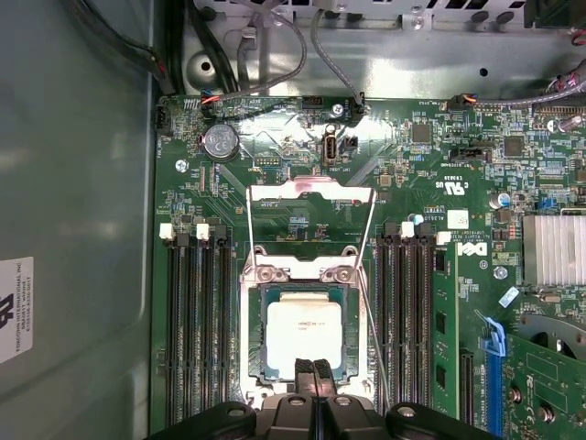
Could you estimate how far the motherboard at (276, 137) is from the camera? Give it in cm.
22.2 cm.

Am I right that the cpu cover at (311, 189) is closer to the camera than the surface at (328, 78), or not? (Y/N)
Y.

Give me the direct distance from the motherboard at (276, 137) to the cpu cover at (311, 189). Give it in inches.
2.7 in.

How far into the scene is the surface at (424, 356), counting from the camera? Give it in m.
0.214 m.

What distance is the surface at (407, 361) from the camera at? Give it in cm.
21.5 cm.

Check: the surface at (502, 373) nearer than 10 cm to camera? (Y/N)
N.

